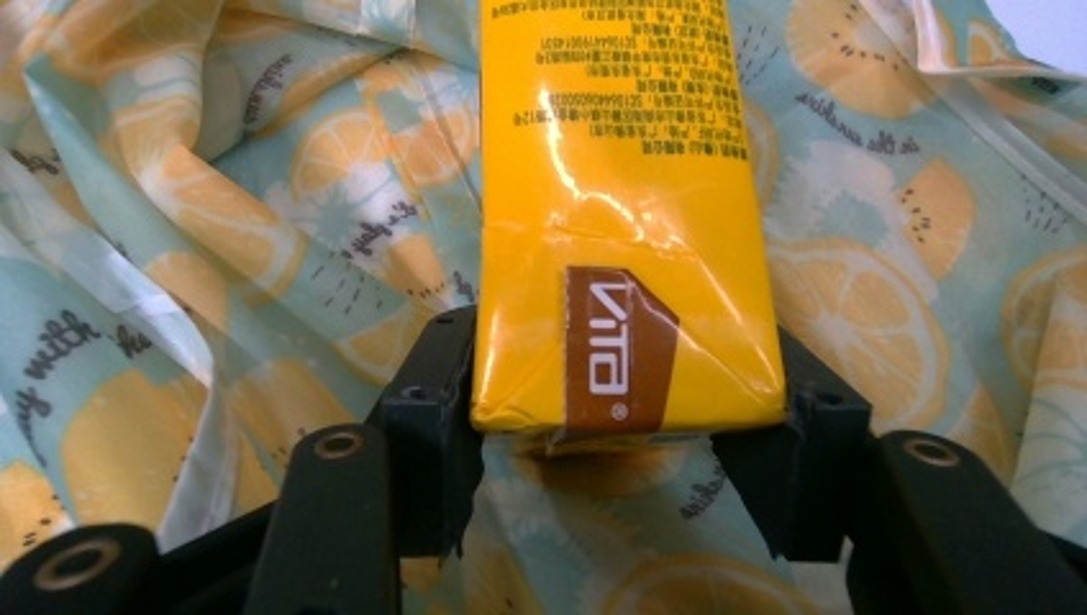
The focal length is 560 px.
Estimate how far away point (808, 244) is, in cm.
12.9
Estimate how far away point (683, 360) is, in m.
0.07
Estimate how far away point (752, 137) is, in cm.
13.8
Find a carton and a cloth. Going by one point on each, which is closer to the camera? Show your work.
Carton: pixel (616, 257), depth ≈ 7.4 cm
Cloth: pixel (193, 257), depth ≈ 9.6 cm
Depths: 7.4 < 9.6
Closer to the camera: carton
